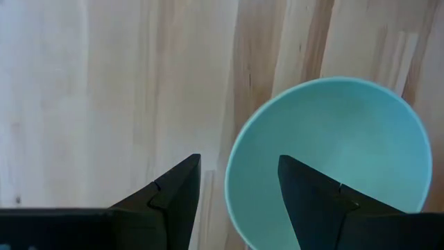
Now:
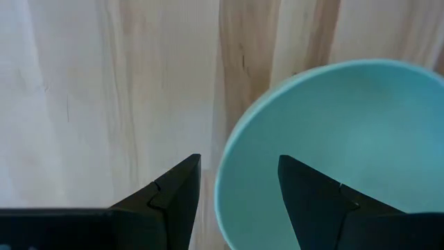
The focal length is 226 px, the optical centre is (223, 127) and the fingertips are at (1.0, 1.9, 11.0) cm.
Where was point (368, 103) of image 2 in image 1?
[350, 117]
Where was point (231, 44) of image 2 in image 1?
[241, 64]
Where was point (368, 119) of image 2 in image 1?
[350, 131]
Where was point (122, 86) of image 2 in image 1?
[150, 95]
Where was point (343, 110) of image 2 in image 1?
[330, 122]
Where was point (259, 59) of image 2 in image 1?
[263, 79]
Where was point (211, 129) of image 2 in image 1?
[220, 134]
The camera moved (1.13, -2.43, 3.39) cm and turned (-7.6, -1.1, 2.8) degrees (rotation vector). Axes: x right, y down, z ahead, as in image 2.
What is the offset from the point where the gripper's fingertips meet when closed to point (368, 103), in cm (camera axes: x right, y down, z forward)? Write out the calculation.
Match in image 1: (350, 117)
Lens distortion: small
With the camera's turn undone = (350, 117) rotated by (7.6, 1.1, -2.8) degrees = (357, 80)
Shift in y = 80 - 103 = -23 px
Pixels from centre = 80 - 127 = -47 px
Depth = (focal length * move down - pixels from centre * move ahead) / shift = (226 * (-2.43) - (-47) * 3.39) / (-23) = (-549.18 - (-159.33)) / (-23) = -389.85 / (-23) = 16.9 cm
Right of the camera = (x - centre x) * depth / focal length = (368 - 223) * 16.9 / 226 = 10.8 cm
Down from the camera = (y - centre y) * depth / focal length = (103 - 127) * 16.9 / 226 = -1.8 cm
Offset = (right, down, depth) - fingertips = (10.8, -1.8, 16.9) - (1.0, 1.9, 11.0) = (9.8, -3.7, 5.9) cm
Between the fingers? no
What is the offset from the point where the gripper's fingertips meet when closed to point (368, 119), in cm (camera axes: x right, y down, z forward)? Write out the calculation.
Match in image 1: (350, 131)
Lens distortion: small
With the camera's turn undone = (350, 131) rotated by (7.6, 1.1, -2.8) degrees = (356, 94)
Shift in y = 94 - 119 = -25 px
Pixels from centre = 94 - 127 = -33 px
Depth = (focal length * move down - pixels from centre * move ahead) / shift = (226 * (-2.43) - (-33) * 3.39) / (-25) = (-549.18 - (-111.87)) / (-25) = -437.31 / (-25) = 17.5 cm
Right of the camera = (x - centre x) * depth / focal length = (368 - 223) * 17.5 / 226 = 11.2 cm
Down from the camera = (y - centre y) * depth / focal length = (119 - 127) * 17.5 / 226 = -0.6 cm
Offset = (right, down, depth) - fingertips = (11.2, -0.6, 17.5) - (1.0, 1.9, 11.0) = (10.2, -2.5, 6.5) cm
Between the fingers? no
